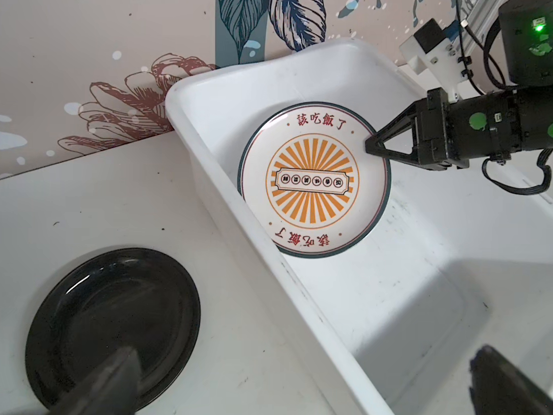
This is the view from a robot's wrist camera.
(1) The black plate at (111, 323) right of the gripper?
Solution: no
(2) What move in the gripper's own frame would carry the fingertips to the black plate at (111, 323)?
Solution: 0.190 meters to the left, 0.194 meters down, 0.179 meters forward
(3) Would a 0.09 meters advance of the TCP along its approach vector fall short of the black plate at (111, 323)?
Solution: yes
